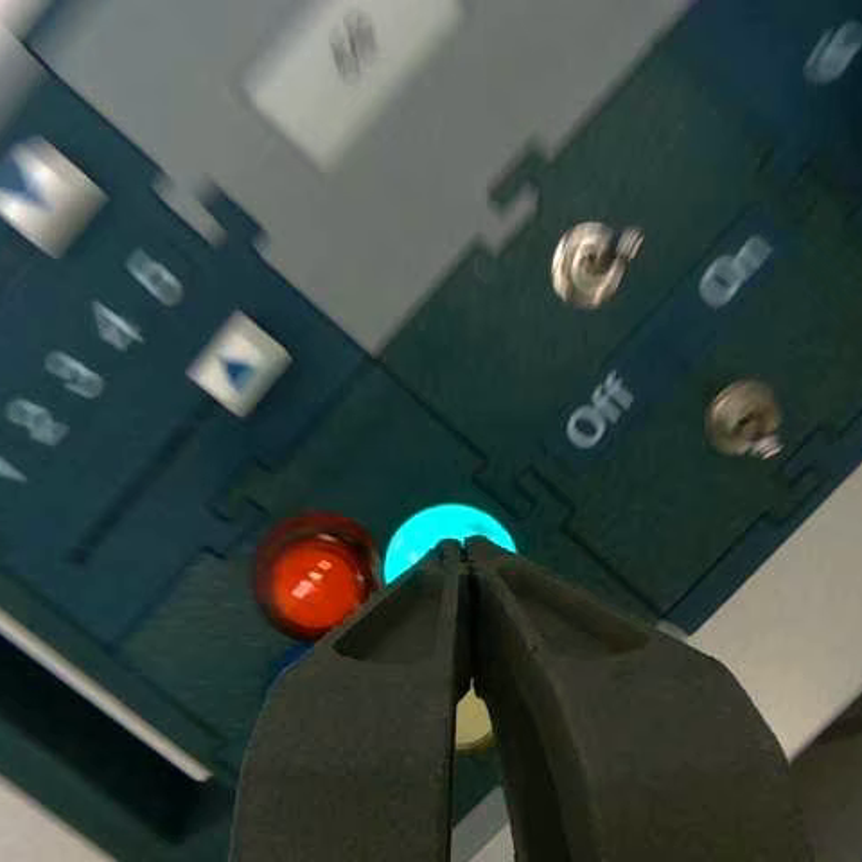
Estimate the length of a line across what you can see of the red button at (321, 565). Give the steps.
Actual span: about 3.0 cm
Edges: (264, 609), (364, 533)
Span in pixels = sqrt((364 - 264)^2 + (609 - 533)^2) = 126 px
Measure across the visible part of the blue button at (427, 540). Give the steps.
Actual span: about 2.8 cm
Edges: (387, 551), (498, 522)
Span in pixels = sqrt((498 - 387)^2 + (551 - 522)^2) = 115 px
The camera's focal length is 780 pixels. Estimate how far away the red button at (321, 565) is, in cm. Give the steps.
Distance = focal length * actual span / span in pixels = 780 * 3.0 / 126 = 18.6 cm
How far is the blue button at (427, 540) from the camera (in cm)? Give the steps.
Distance = focal length * actual span / span in pixels = 780 * 2.8 / 115 = 19.0 cm
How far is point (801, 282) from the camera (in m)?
0.186
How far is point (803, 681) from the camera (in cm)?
29.9
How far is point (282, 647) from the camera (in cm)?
19.6
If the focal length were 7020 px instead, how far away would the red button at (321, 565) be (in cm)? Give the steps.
Distance = focal length * actual span / span in pixels = 7020 * 3.0 / 126 = 167.1 cm
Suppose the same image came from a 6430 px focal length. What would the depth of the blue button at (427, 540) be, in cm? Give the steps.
Distance = focal length * actual span / span in pixels = 6430 * 2.8 / 115 = 156.6 cm
